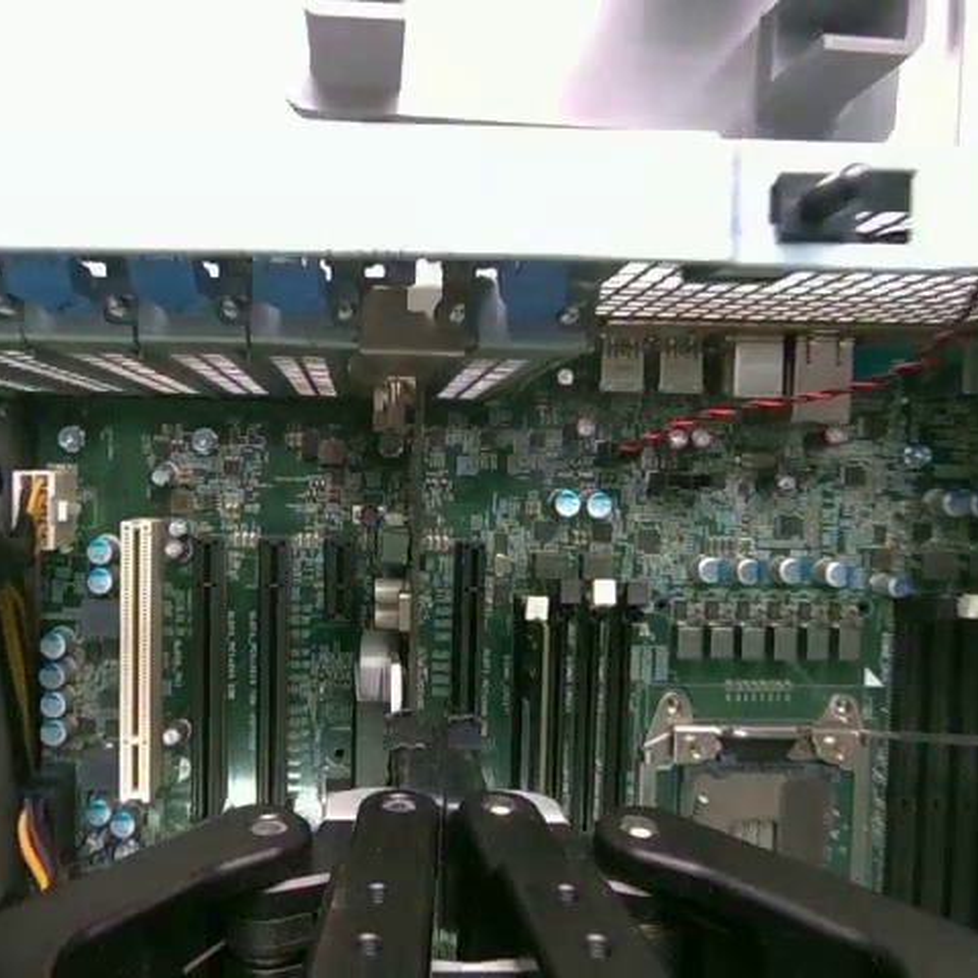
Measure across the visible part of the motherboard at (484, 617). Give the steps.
Real size ≈ 29.6 cm
Edge pixels: (42, 605), (964, 632)
Size in pixels = sqrt((964 - 42)^2 + (632 - 605)^2) = 922 px
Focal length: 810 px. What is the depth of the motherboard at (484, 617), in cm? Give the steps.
Distance = focal length * real size / size in pixels = 810 * 29.6 / 922 = 26.0 cm
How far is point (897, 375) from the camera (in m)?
0.253
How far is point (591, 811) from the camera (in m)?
0.256
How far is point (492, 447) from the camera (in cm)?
25.5
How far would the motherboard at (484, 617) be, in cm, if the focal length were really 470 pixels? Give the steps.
Distance = focal length * real size / size in pixels = 470 * 29.6 / 922 = 15.1 cm
